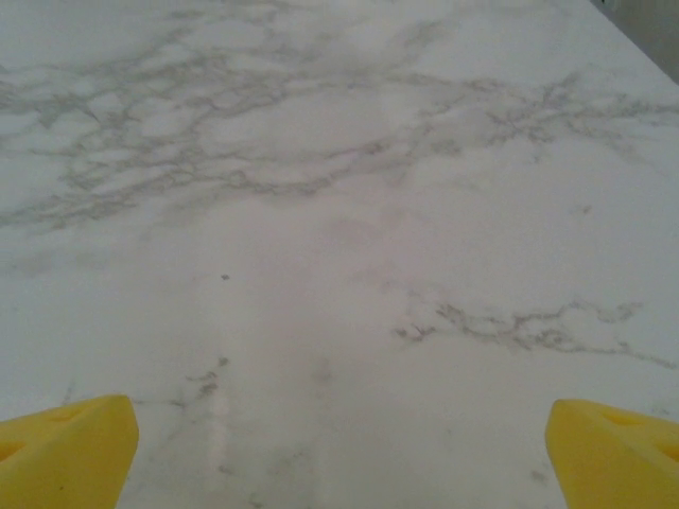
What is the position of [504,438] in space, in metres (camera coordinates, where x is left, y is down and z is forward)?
(-0.054, 0.059, 0.136)

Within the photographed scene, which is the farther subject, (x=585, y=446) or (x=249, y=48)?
(x=249, y=48)

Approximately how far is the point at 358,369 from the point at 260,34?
9.82 inches

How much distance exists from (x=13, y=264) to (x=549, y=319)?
22.3cm

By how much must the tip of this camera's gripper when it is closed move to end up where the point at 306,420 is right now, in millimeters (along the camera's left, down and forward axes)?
(12, 18, 46)

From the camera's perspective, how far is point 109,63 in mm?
270

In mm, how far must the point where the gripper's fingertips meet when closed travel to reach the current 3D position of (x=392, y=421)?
52

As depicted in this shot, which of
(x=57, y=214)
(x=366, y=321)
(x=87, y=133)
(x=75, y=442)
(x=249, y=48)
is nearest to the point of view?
(x=75, y=442)

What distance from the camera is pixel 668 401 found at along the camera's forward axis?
14.2 centimetres

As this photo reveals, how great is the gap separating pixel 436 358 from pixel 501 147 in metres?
0.126

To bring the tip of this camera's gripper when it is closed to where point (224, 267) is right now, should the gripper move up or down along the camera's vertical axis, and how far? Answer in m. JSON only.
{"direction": "up", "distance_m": 0.032}

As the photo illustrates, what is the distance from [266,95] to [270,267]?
0.406 ft

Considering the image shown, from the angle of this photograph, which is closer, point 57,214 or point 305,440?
point 305,440

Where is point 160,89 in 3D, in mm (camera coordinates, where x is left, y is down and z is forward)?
(108, -102, 252)

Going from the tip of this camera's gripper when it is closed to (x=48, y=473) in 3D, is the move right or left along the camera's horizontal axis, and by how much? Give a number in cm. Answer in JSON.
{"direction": "left", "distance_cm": 4.8}

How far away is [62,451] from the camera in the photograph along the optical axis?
2.78 inches

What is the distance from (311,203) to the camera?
7.75 inches

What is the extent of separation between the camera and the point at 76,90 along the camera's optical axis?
0.829 feet

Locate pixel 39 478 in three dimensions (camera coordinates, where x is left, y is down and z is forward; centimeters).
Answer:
(4.8, 3.5, 6.6)

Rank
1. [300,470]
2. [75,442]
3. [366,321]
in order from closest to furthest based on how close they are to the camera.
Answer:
[75,442]
[300,470]
[366,321]

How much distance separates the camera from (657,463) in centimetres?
6.3

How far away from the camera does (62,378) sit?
14.8cm

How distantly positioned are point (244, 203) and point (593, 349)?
157mm

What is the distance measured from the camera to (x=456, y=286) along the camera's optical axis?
17.0 centimetres

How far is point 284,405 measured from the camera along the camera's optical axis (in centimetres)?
14.3

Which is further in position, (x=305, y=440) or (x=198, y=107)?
(x=198, y=107)

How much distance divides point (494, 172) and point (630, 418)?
0.151 meters
